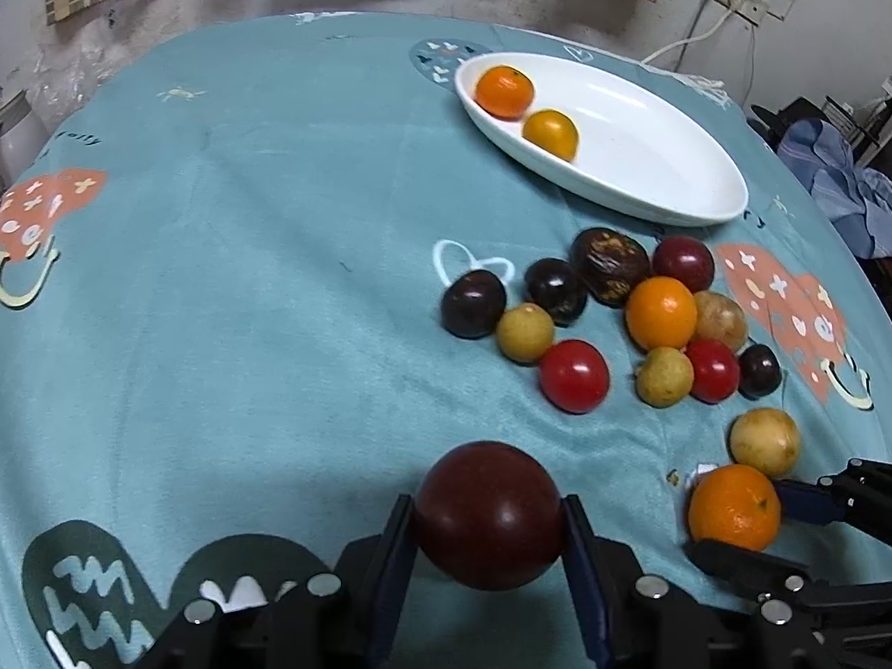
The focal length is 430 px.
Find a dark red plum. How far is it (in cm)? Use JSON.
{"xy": [486, 514], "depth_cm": 10.1}
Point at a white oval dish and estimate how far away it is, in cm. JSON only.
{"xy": [681, 183], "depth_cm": 30.4}
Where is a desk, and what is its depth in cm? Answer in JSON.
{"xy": [208, 265], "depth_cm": 17.2}
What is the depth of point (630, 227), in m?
0.254
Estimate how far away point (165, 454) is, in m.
0.132
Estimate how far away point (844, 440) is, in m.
0.222
